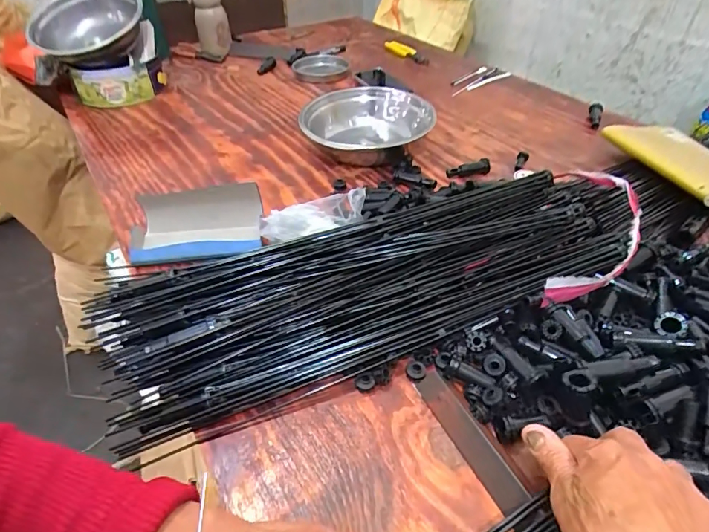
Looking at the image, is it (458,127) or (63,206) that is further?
(63,206)

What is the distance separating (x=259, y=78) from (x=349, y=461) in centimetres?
101.9

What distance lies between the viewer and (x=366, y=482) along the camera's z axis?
349 millimetres

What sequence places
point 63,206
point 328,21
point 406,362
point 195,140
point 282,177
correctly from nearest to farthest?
point 406,362 → point 282,177 → point 195,140 → point 63,206 → point 328,21

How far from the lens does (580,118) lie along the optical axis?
33.01 inches

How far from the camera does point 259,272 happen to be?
449 millimetres

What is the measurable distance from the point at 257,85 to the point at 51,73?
475mm

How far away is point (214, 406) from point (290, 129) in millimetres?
608

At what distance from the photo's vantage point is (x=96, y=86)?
37.29 inches

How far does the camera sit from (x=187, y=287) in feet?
1.447

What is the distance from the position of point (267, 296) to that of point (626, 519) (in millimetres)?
340

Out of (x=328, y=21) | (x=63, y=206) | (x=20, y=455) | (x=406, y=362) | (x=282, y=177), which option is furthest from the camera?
(x=328, y=21)

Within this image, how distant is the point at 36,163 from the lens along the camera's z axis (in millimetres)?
970

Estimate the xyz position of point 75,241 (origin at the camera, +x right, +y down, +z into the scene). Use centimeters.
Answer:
(-71.9, -6.2, 109.9)

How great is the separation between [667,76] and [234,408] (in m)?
1.688

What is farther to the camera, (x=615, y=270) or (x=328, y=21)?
(x=328, y=21)

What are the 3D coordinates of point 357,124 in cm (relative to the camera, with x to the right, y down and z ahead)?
(0.6, -26.8, 80.8)

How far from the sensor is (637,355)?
37.3 cm

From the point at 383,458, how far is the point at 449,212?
0.275 m

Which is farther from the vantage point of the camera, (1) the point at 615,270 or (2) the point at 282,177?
(2) the point at 282,177

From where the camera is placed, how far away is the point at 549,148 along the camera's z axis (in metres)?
0.754

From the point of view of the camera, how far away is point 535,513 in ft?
1.020

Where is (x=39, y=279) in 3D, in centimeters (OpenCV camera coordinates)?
(-128.7, 5.6, 174.5)
